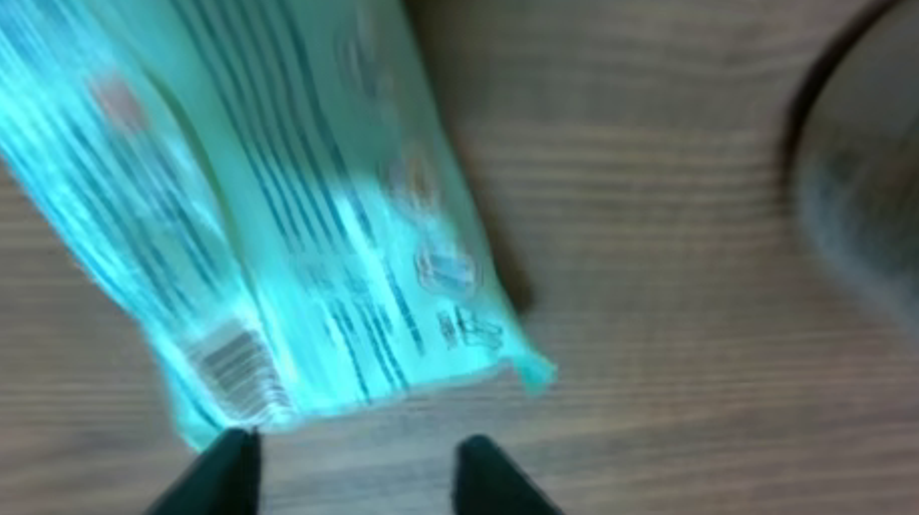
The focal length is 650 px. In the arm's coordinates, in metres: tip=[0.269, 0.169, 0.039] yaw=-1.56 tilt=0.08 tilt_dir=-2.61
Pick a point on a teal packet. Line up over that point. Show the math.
Teal packet: pixel (295, 237)
Going straight down, the gripper lands at: (358, 350)
Offset right in the picture ≈ -0.011 m
Offset up in the picture ≈ 0.024 m
Picture right, in the arm's axes = (cos(yaw), sin(yaw)) = (cos(-1.56), sin(-1.56)) = (0.011, -1.000)
Picture up, in the arm's axes = (-sin(yaw), cos(yaw)) = (1.000, 0.011)
Move = offset right × picture right + offset up × picture up = -0.011 × (0.011, -1.000) + 0.024 × (1.000, 0.011) = (0.024, 0.011) m
Target = tip + move = (0.269, 0.169) + (0.024, 0.011) = (0.293, 0.180) m
Distance to move = √(0.024² + 0.011²) = 0.026 m
Lined up already (within 0.02 m)? 0.026 ≥ 0.02, so no
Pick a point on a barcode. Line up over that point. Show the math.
Barcode: pixel (233, 361)
Going straight down, the gripper lands at: (358, 350)
Offset right in the picture ≈ -0.023 m
Offset up in the picture ≈ -0.003 m
Picture right, in the arm's axes = (cos(yaw), sin(yaw)) = (cos(-1.56), sin(-1.56)) = (0.011, -1.000)
Picture up, in the arm's axes = (-sin(yaw), cos(yaw)) = (1.000, 0.011)
Move = offset right × picture right + offset up × picture up = -0.023 × (0.011, -1.000) + (-0.003) × (1.000, 0.011) = (-0.003, 0.023) m
Target = tip + move = (0.269, 0.169) + (-0.003, 0.023) = (0.266, 0.192) m
Distance to move = √((-0.003)² + 0.023²) = 0.023 m
Lined up already (within 0.02 m)? 0.023 ≥ 0.02, so no
